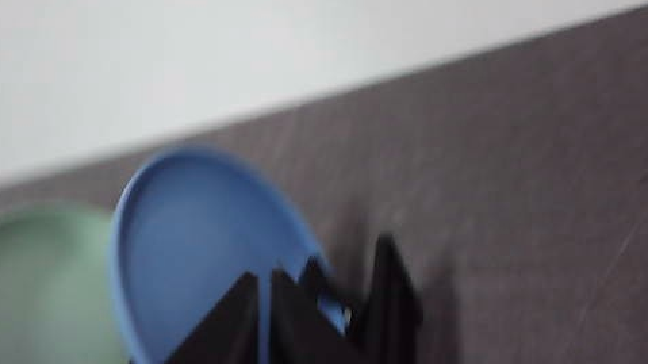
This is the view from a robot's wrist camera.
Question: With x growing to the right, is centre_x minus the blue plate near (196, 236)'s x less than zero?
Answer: No

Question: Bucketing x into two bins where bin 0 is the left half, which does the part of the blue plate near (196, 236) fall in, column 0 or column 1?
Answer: Column 0

